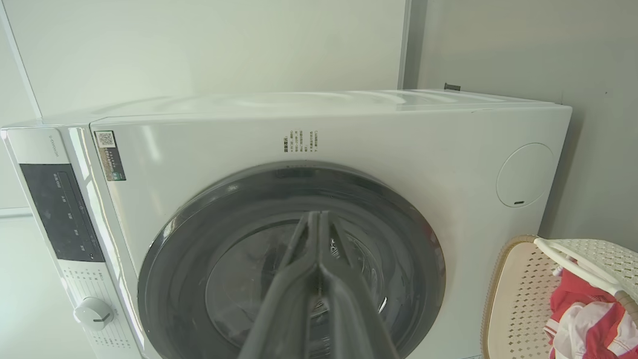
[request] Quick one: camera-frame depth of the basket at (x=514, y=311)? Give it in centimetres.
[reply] 47.7
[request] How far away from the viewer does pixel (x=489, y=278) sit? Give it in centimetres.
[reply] 53.4
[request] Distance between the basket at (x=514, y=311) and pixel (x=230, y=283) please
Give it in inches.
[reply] 19.8
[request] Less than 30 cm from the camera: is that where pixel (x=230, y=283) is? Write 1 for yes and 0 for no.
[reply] 0
